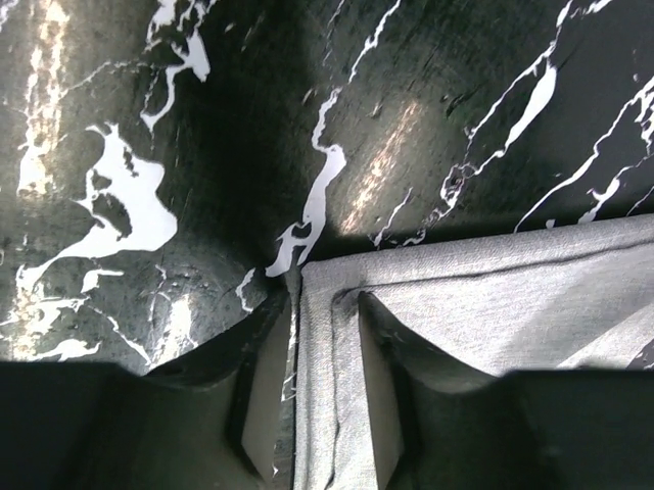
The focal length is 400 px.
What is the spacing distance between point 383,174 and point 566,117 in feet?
0.227

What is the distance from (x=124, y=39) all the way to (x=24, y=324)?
0.095 m

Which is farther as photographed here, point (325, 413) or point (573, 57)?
point (325, 413)

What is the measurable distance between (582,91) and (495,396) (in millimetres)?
139

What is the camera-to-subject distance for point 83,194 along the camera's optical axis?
0.347 ft

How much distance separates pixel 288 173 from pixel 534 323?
162 millimetres

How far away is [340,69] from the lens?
0.347ft

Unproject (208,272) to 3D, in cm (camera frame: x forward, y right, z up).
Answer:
(13.4, -4.0, -0.8)

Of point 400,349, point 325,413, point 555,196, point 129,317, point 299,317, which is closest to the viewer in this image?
point 400,349

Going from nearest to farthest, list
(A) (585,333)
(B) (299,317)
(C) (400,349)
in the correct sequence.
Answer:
1. (C) (400,349)
2. (B) (299,317)
3. (A) (585,333)

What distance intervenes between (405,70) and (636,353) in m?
0.283

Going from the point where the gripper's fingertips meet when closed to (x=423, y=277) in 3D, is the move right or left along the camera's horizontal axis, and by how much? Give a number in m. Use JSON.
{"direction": "right", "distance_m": 0.040}

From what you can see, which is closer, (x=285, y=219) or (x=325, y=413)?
(x=285, y=219)

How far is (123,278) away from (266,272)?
46mm

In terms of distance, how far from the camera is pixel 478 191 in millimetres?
147

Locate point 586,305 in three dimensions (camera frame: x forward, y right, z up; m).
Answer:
(0.205, 0.134, -0.030)

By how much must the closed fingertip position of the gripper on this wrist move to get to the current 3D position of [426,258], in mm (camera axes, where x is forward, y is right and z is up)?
(5, 40, 15)

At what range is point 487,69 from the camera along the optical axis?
11.8cm

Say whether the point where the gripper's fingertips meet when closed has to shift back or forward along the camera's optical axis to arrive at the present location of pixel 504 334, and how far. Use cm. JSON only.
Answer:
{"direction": "forward", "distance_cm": 5.9}

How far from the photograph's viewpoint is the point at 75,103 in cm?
9.2

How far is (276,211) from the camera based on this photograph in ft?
0.417

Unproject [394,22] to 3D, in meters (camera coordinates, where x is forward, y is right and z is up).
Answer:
(0.102, 0.017, 0.059)

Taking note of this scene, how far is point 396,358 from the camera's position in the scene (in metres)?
0.084

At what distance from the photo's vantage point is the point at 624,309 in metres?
0.216

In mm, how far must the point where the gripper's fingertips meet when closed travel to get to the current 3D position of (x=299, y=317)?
37

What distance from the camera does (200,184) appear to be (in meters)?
0.114

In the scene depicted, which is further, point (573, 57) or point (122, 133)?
point (573, 57)
